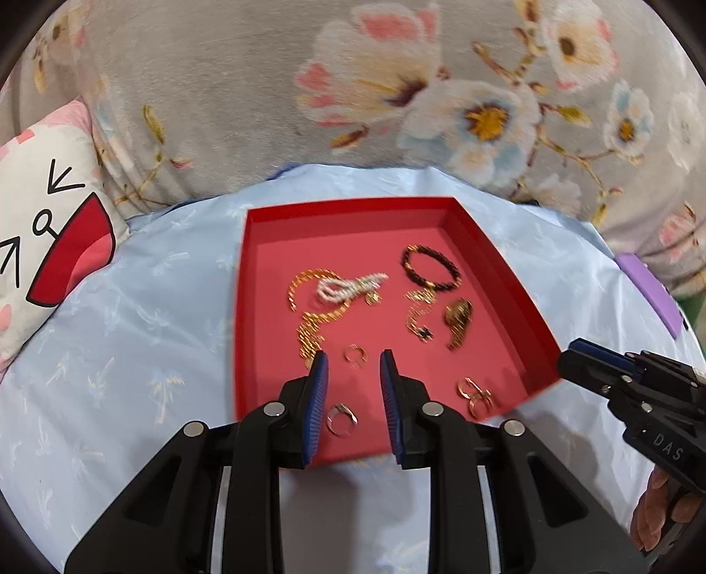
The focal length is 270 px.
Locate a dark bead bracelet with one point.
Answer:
(430, 267)

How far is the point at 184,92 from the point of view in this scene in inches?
9.36

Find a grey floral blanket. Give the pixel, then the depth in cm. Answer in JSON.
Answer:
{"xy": [397, 111], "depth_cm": 29.7}

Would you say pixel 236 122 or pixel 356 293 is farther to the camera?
pixel 236 122

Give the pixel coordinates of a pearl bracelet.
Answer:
(349, 285)

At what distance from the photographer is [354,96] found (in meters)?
0.280

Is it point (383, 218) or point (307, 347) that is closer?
point (307, 347)

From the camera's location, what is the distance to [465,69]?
0.780 ft

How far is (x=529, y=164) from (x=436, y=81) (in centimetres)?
21.2

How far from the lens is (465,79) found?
0.817 ft

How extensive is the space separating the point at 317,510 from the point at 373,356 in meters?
0.129

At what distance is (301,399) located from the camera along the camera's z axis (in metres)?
0.086

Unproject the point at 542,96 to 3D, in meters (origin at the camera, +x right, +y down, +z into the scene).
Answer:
(0.267, -0.269, 0.241)

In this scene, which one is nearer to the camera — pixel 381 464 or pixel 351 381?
pixel 381 464

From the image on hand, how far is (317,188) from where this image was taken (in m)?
0.350

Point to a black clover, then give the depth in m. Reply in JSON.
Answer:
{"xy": [419, 320], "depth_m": 0.243}

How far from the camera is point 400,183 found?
363 mm

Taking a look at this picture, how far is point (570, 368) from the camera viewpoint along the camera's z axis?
11.6 cm

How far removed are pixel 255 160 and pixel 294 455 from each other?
389mm

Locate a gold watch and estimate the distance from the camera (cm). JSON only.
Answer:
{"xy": [459, 318], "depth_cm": 23.6}

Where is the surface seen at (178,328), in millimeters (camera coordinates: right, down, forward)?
(-170, 41, 222)

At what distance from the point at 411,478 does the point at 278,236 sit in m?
0.268

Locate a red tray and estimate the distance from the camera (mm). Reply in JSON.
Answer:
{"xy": [242, 336], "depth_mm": 180}
